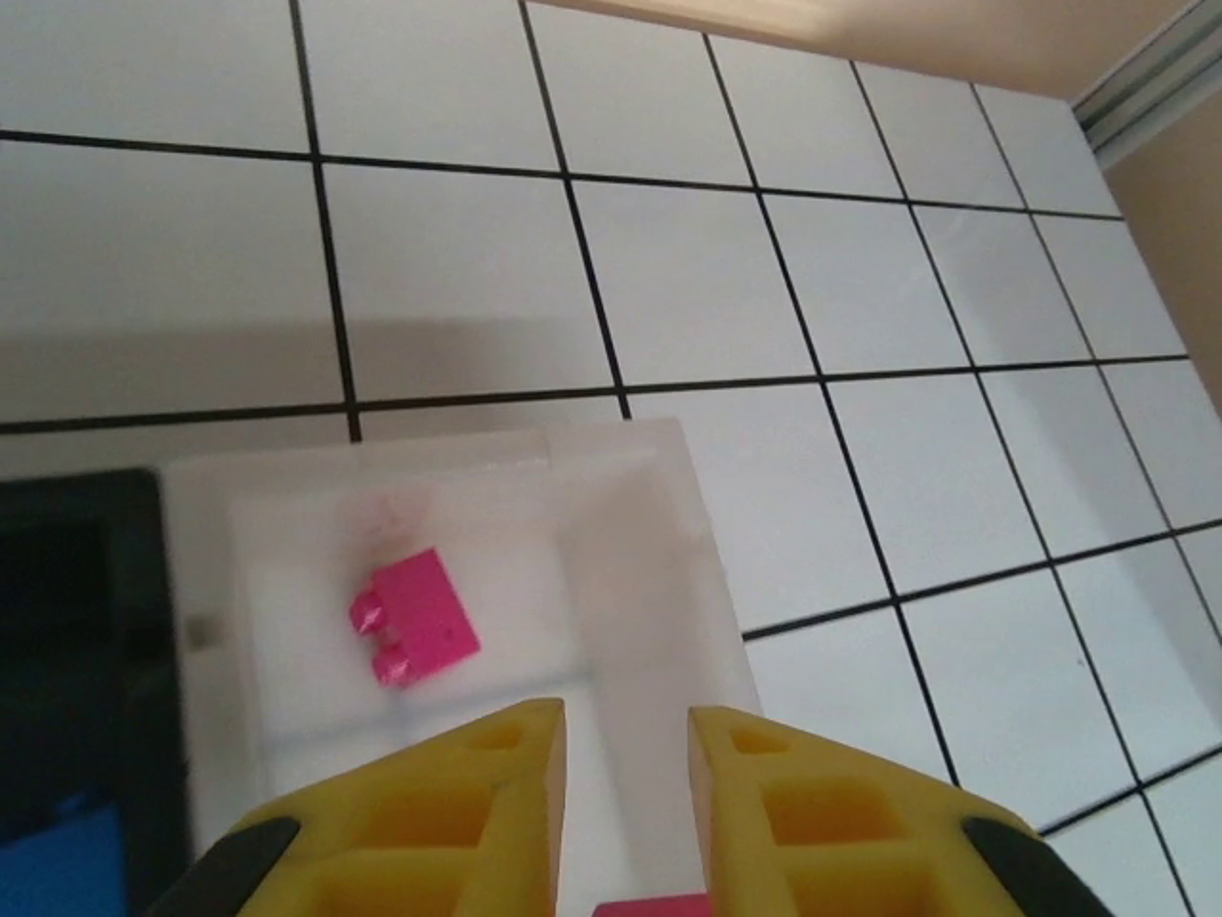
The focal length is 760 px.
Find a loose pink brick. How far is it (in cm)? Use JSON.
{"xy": [411, 616], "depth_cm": 20.1}
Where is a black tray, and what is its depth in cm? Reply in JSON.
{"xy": [77, 612], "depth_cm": 16.9}
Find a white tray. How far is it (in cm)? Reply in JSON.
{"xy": [650, 461], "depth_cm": 19.5}
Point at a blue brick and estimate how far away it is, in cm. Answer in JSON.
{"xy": [58, 849], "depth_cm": 15.6}
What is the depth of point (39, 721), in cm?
18.6
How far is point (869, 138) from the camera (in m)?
0.412
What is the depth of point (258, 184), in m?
0.264
